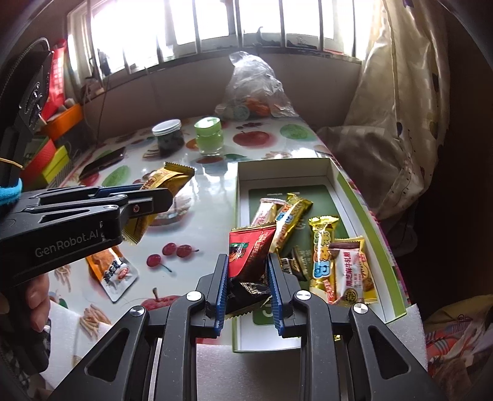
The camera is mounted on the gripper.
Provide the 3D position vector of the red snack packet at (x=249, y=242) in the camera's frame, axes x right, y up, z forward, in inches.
(0.1, -0.8, 4.6)

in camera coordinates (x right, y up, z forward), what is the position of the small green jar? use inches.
(-2.8, 6.0, 13.0)

